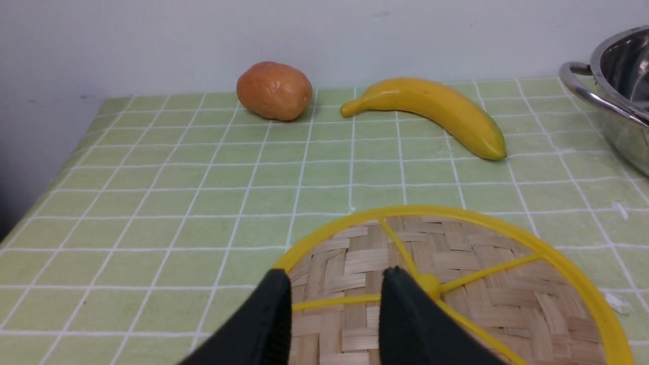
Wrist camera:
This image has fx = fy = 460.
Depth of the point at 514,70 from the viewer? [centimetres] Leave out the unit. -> 56.1
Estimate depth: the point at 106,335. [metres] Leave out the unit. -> 0.305
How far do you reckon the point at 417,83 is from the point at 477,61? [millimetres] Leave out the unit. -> 115
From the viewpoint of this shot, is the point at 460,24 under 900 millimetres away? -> yes
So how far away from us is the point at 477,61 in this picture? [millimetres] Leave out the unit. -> 555
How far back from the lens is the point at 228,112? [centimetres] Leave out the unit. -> 55.9
